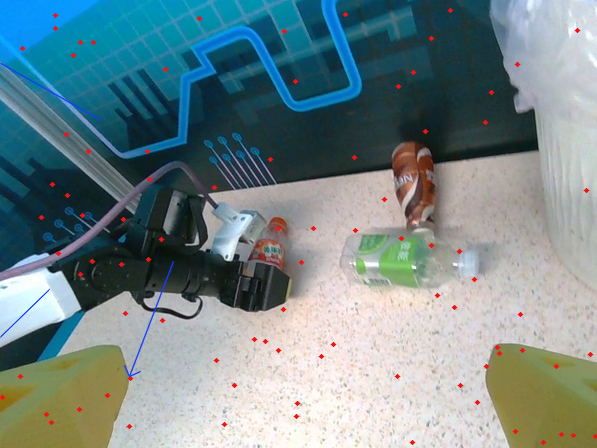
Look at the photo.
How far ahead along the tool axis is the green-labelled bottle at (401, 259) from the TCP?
11.9 inches in the pointing direction.
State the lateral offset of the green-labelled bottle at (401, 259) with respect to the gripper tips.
4.6 inches to the right, more or less.
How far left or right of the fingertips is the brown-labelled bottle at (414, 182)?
Probably 6.0 inches to the right.
